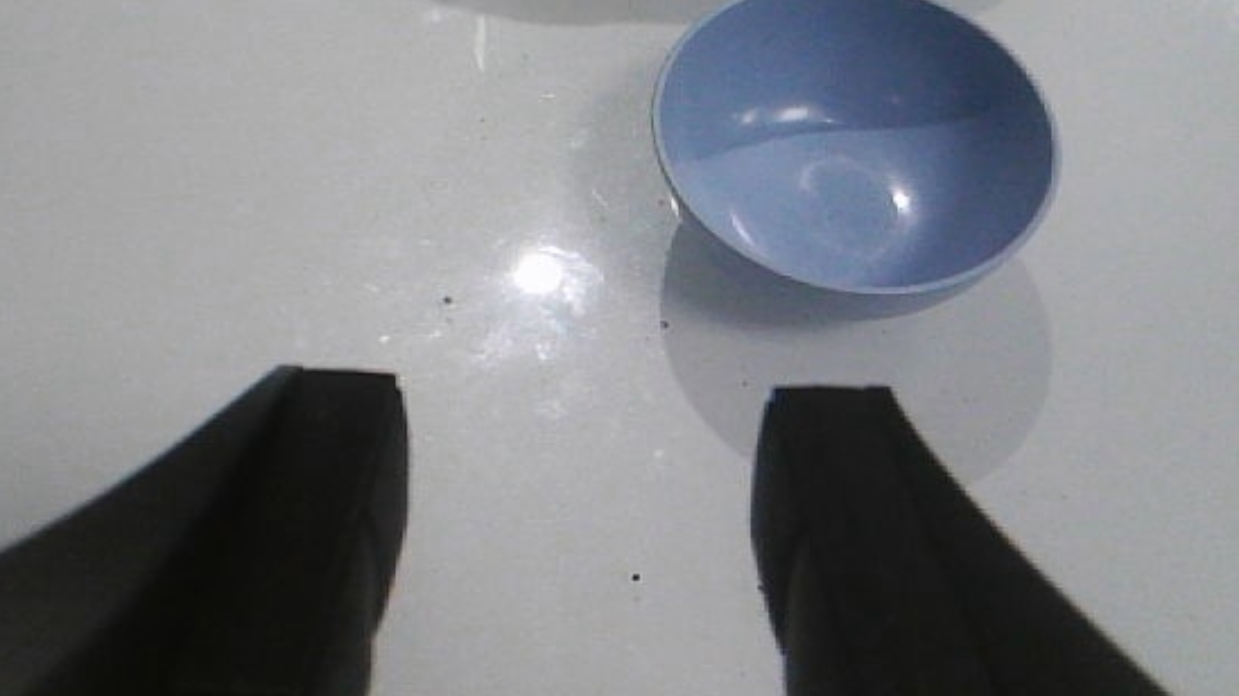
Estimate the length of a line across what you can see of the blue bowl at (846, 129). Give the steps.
Actual size: about 13.2 cm
Edge pixels: (664, 74), (1047, 202)
Apparent size = sqrt((1047 - 664)^2 + (202 - 74)^2) = 404 px
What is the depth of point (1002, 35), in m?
0.47
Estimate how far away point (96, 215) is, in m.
0.42
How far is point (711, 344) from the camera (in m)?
0.39
